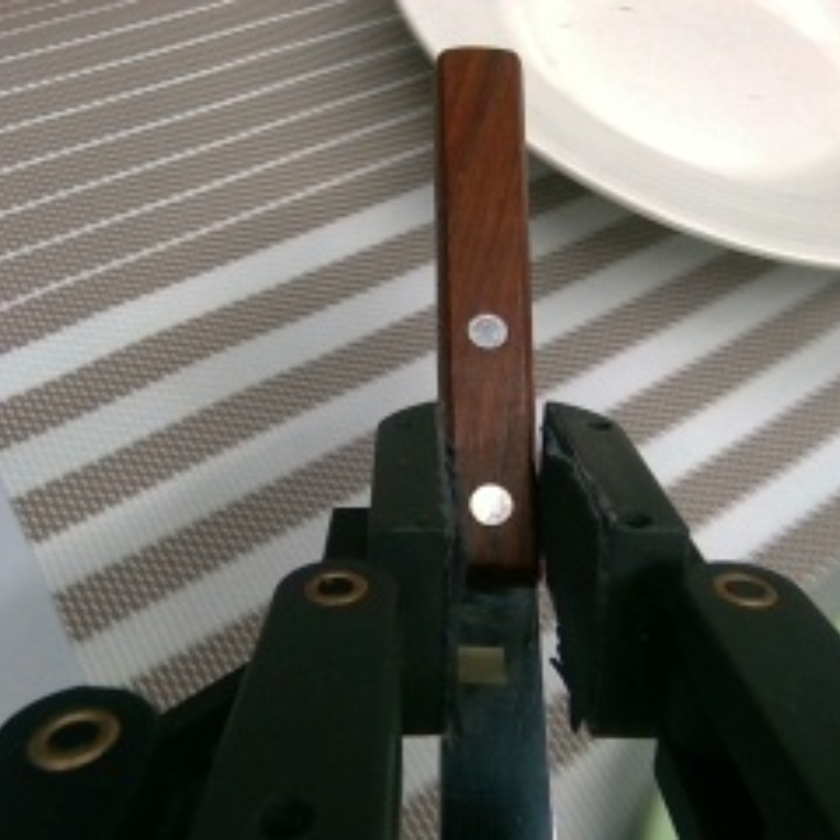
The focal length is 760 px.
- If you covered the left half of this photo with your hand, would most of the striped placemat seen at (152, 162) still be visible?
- no
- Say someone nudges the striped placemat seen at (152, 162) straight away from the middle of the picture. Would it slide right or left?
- left
